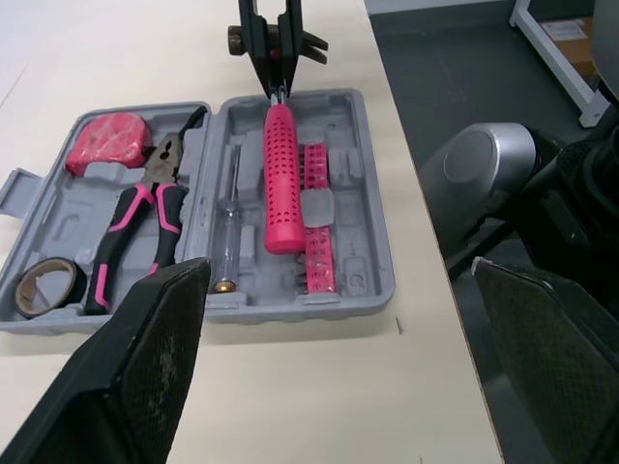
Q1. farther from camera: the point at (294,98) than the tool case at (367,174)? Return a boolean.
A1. True

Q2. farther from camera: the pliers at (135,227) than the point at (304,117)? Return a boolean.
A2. False

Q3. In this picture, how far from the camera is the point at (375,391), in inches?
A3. 7.8 in

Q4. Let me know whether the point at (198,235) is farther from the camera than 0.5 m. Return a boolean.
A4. False

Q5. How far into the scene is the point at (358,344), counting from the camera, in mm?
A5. 213 mm

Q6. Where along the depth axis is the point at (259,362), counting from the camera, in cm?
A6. 21.1 cm

